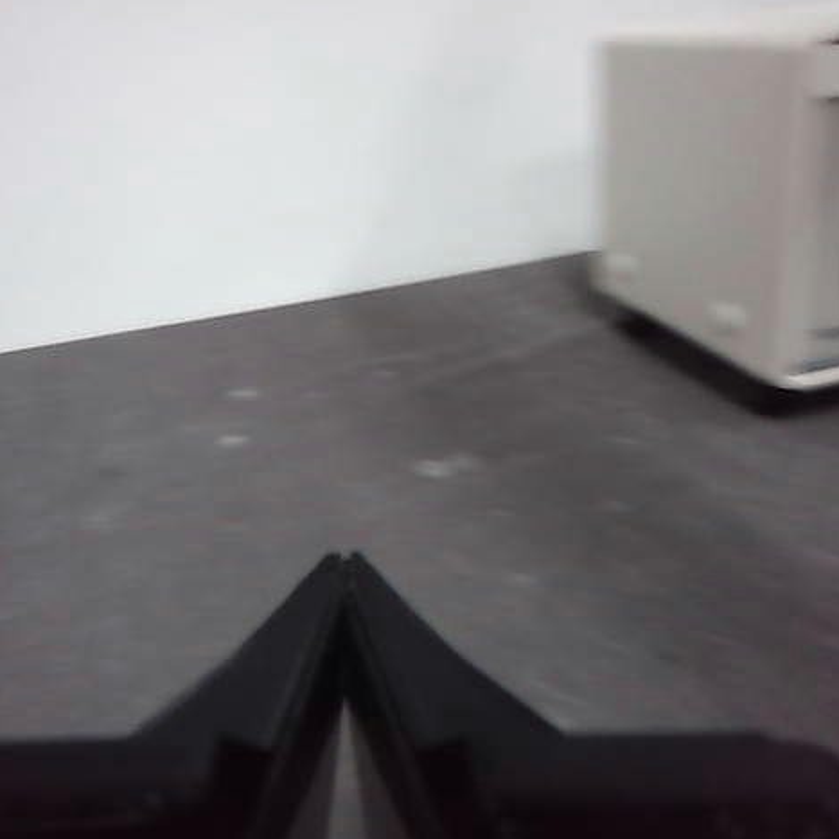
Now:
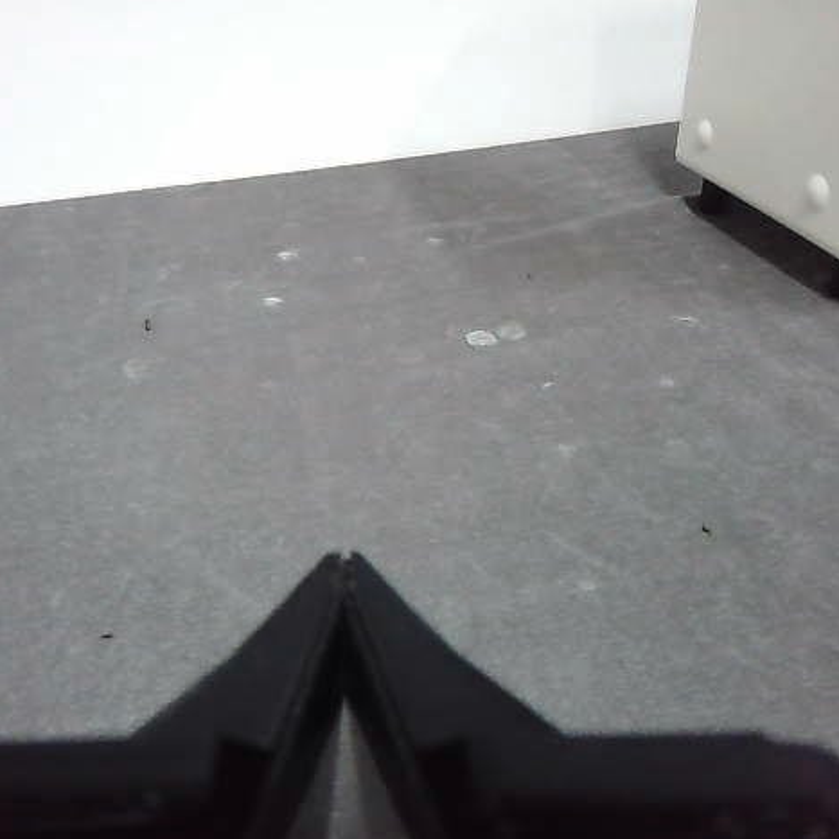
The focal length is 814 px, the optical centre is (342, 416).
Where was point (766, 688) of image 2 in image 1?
hidden
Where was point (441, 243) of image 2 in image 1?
[391, 376]
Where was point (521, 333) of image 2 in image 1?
[475, 462]
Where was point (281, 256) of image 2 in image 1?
[238, 395]
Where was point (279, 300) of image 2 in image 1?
[239, 441]
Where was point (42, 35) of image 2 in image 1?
[1, 198]
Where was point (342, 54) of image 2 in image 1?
[287, 204]
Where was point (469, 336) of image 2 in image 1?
[425, 468]
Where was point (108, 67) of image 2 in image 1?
[66, 225]
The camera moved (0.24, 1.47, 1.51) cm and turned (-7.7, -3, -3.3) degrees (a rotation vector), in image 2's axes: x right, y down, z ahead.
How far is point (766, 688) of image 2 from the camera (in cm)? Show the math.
In image 1: hidden, so can't triangulate
Estimated depth ≈ 24.4 cm
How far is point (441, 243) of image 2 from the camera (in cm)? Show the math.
In image 1: (391, 376)
Lens distortion: small
Corrected for the turn = (391, 376) rotated by (7.7, 3, 3.3) degrees = (441, 269)
Disparity in y = 269 - 243 = 26 px
Pixels from centre = 269 - 416 = -147 px
Depth = (focal length × move down - pixels from centre × move ahead) / disparity = (814 × 1.47 - (-147) × 1.51) / 26 = (1196.58 - (-221.97)) / 26 = 1418.55 / 26 = 54.6 cm
